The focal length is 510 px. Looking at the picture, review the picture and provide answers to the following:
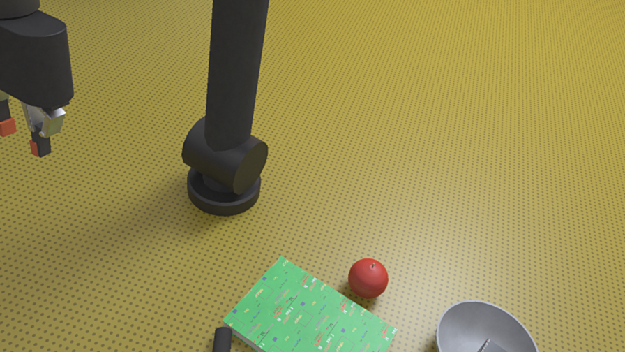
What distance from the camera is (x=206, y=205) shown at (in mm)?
880

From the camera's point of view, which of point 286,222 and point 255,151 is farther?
point 286,222

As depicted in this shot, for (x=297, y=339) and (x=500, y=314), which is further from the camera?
(x=500, y=314)

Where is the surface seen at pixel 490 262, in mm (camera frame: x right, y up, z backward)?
(318, -156, -917)

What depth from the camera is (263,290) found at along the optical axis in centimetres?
78.3

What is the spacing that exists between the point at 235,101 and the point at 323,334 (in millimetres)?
367

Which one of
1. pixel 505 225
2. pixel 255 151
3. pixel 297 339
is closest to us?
pixel 297 339

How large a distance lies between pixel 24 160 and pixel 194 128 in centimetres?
33.4

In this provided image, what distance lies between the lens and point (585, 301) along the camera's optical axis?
2.912 ft

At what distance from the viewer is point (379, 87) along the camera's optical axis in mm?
1267

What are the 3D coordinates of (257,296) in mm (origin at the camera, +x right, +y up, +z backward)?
(-83, -182, -775)

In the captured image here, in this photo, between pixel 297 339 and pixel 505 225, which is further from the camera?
pixel 505 225

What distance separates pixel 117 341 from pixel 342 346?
1.034 ft

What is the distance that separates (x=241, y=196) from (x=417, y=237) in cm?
32.7

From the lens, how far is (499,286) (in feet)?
2.892

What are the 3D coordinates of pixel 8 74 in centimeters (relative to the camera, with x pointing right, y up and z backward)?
(-24.8, 8.3, -41.6)

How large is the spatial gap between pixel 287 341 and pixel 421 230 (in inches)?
13.82

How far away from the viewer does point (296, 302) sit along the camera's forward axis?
2.550ft

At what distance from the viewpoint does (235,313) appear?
74.9 cm

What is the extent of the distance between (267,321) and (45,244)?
37.4 centimetres

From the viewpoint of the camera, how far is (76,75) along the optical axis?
1.118 m

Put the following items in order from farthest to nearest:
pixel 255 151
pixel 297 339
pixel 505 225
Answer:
pixel 505 225 > pixel 255 151 > pixel 297 339

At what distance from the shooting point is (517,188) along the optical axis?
1074 mm
